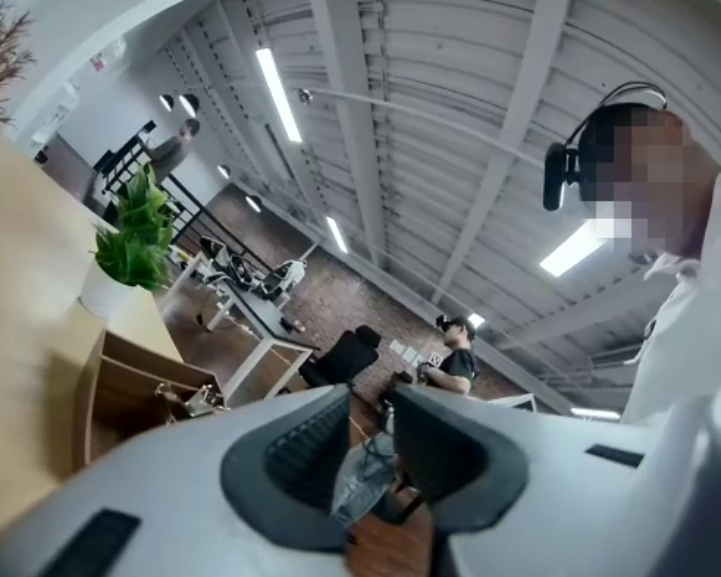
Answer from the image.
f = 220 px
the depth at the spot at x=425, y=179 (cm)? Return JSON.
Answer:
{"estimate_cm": 238.2}
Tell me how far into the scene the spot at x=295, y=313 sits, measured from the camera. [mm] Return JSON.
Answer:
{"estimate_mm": 5207}
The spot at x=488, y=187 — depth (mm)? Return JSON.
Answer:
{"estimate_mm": 1581}
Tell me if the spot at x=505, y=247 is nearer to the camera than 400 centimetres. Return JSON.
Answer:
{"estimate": true}
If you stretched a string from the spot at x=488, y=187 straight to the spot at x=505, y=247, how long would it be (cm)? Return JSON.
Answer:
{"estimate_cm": 105.5}
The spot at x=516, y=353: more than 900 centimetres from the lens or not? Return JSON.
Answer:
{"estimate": false}
